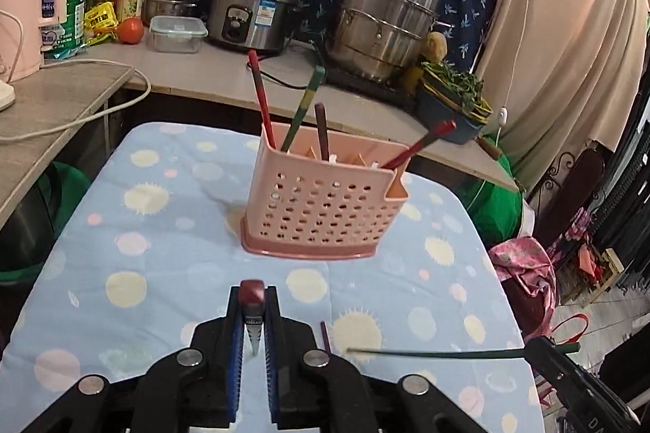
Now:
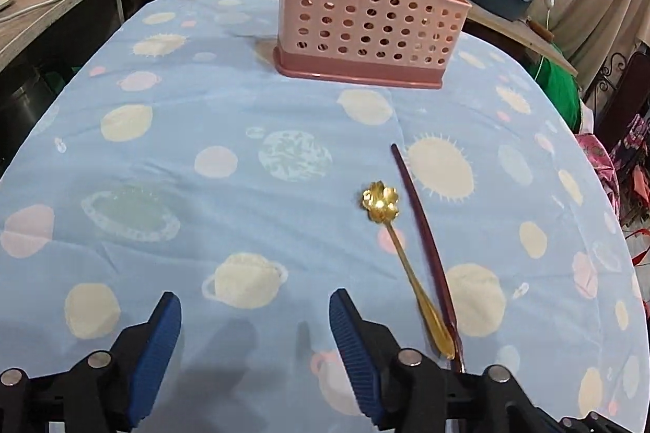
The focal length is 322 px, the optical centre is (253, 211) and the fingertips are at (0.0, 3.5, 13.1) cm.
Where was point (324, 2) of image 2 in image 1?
[286, 207]
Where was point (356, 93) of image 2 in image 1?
[301, 273]
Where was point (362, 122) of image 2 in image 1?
[302, 300]
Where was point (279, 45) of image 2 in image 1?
[246, 221]
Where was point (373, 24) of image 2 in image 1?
[322, 222]
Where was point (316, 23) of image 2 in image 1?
[277, 220]
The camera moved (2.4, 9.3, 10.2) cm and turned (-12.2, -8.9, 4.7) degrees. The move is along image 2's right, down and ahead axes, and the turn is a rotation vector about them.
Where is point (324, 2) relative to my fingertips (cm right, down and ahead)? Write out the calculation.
Same point in image 1: (286, 207)
Lens distortion: too large to triangulate
Depth ≈ 22.0 cm
Right of the camera ≈ 5.8 cm
Down from the camera ≈ -17.3 cm
From the fingertips = (right, down, depth) - fingertips = (5.8, -17.3, 22.0) - (0.0, 3.5, 13.1) = (5.8, -20.8, 8.9) cm
Is that point where the fingertips would close? no
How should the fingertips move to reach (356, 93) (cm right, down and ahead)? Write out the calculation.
Same point in image 1: (301, 273)
Lens distortion: too large to triangulate
Depth ≈ 26.8 cm
Right of the camera ≈ 9.4 cm
Down from the camera ≈ -10.8 cm
From the fingertips = (right, down, depth) - fingertips = (9.4, -10.8, 26.8) - (0.0, 3.5, 13.1) = (9.4, -14.3, 13.7) cm
Is that point where the fingertips would close? no
